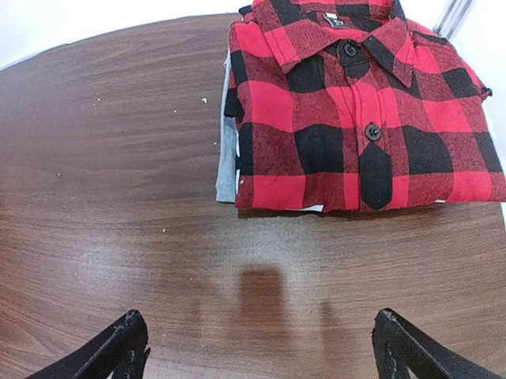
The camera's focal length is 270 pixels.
(1) If the red-and-black plaid shirt at (x=356, y=104) were nudged toward the picture's centre line, which way would it travel, right or left?
Solution: left
(2) Is the pixel column number of the red-and-black plaid shirt at (x=356, y=104) lower than that of the image's centre column?
Solution: no
